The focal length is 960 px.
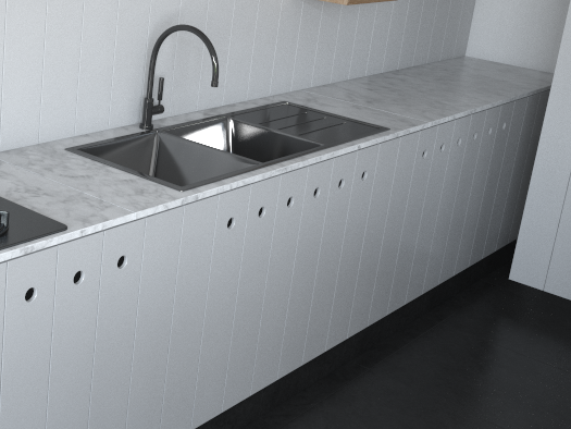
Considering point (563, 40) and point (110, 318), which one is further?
point (563, 40)

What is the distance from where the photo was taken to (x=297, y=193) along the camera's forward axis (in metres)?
3.01

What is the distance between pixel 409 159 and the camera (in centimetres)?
364

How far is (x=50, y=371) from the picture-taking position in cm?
226

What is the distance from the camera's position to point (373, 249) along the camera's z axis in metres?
3.61

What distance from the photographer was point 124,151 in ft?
9.70

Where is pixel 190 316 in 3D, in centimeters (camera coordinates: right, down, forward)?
(-27, 29, 271)

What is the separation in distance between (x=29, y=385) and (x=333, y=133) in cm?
153

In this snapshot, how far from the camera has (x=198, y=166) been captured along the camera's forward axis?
299cm

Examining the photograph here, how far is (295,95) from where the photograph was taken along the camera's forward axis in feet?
12.7

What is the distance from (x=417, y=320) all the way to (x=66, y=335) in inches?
85.7

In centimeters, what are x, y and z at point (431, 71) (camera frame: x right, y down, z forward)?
(68, -68, 472)

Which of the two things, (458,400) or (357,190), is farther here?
(458,400)

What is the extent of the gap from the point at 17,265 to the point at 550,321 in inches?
114

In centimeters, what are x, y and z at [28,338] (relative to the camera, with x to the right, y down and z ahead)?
(-58, 29, 216)

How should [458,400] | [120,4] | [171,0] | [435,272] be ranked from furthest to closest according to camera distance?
1. [435,272]
2. [458,400]
3. [171,0]
4. [120,4]

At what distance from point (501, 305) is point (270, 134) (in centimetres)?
166

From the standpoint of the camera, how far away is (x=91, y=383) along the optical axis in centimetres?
242

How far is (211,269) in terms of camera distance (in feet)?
8.95

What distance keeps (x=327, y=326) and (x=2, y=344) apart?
1.58m

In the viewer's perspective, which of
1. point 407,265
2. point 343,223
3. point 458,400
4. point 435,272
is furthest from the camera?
point 435,272

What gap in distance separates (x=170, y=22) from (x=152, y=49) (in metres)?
0.16

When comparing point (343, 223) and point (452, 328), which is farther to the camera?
point (452, 328)
